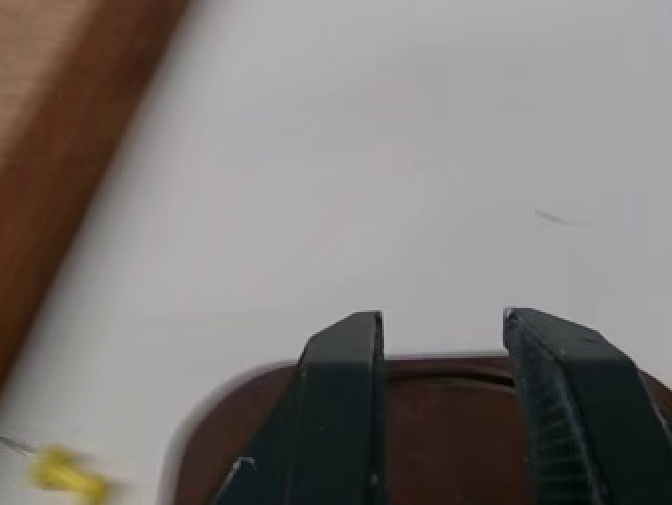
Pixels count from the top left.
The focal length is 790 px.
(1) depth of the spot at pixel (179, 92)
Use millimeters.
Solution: about 205 millimeters
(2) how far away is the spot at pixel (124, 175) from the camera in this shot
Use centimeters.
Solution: about 18.6 centimeters
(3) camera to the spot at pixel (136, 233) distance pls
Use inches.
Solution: about 6.9 inches
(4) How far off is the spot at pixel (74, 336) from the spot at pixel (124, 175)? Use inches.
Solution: about 1.8 inches
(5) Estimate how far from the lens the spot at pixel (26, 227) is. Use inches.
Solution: about 6.2 inches
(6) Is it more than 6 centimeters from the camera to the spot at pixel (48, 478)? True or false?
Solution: true
